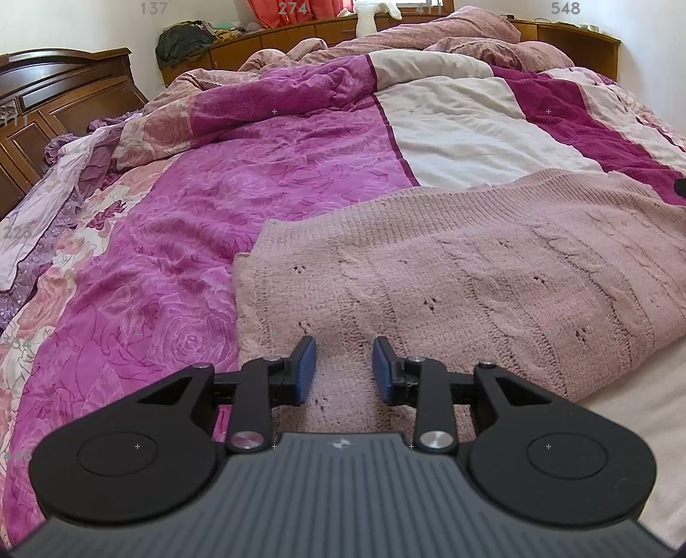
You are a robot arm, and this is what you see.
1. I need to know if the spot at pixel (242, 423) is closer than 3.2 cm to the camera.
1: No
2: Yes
1
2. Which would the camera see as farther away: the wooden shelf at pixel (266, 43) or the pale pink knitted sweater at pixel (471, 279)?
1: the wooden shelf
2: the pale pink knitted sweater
1
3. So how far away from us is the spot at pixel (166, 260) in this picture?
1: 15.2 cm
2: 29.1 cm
2
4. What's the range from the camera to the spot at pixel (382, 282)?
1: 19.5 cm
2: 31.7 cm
1
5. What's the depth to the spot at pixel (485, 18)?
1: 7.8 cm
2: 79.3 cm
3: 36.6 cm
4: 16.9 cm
2
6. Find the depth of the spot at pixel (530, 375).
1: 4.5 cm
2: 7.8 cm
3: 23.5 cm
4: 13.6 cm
4
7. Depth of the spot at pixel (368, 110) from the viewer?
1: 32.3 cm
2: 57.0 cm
2
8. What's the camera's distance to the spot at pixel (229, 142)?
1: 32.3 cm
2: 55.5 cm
2
